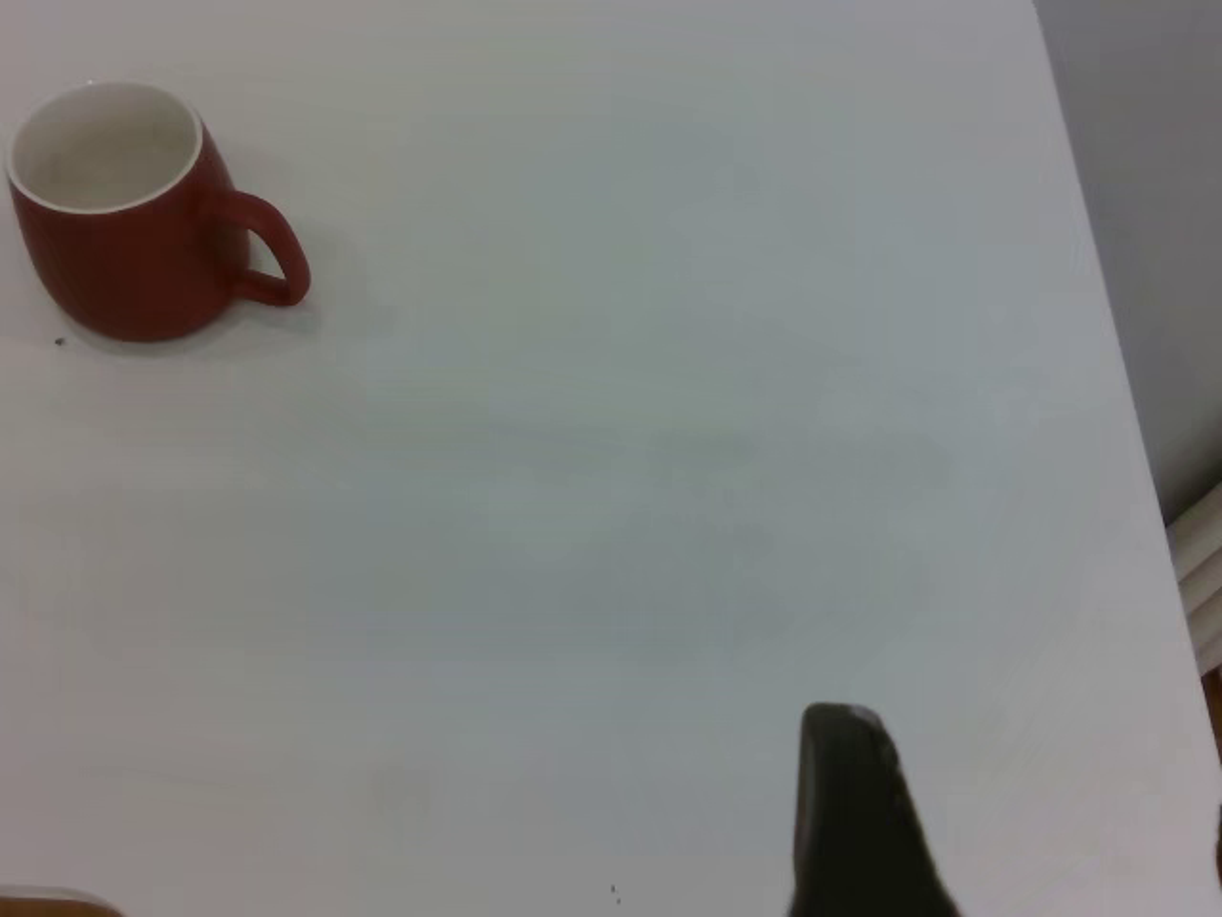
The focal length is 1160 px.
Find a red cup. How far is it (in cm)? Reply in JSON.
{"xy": [126, 214], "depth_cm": 47.3}
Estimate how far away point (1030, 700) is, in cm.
48.9
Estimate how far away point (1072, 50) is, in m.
0.755
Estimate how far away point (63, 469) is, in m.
0.511
